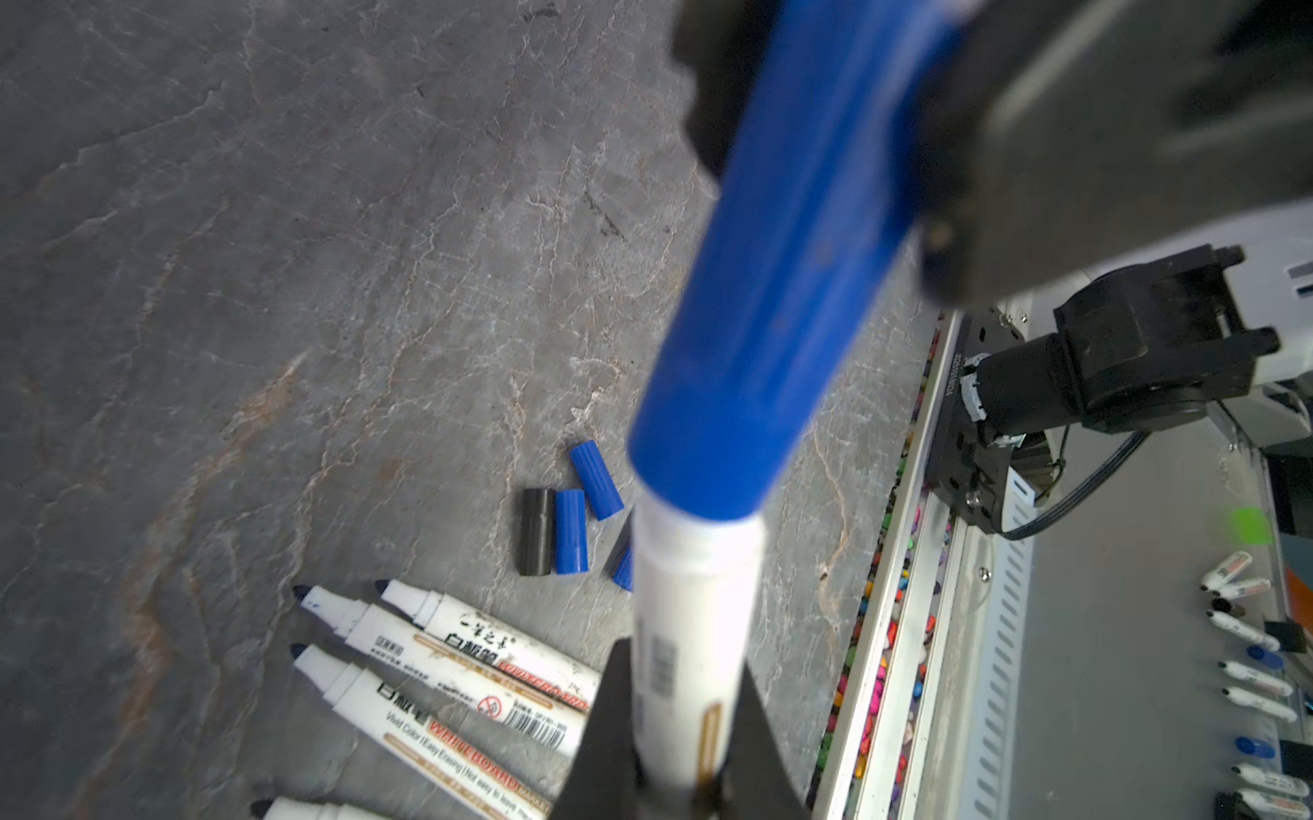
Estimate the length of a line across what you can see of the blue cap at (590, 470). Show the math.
Physical span ≈ 3.3 cm
Edges: (579, 445), (611, 514)
Span in the image = √((611 - 579)² + (514 - 445)²) = 76 px
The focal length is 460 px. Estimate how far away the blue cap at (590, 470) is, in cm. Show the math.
Distance = focal length · physical span / span in the image = 460 · 3.3 / 76 = 20.0 cm
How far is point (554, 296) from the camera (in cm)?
24.0
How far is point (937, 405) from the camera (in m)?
0.36
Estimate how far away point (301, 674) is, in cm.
16.2
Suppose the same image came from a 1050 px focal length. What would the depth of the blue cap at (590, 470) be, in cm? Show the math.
Distance = focal length · physical span / span in the image = 1050 · 3.3 / 76 = 45.6 cm
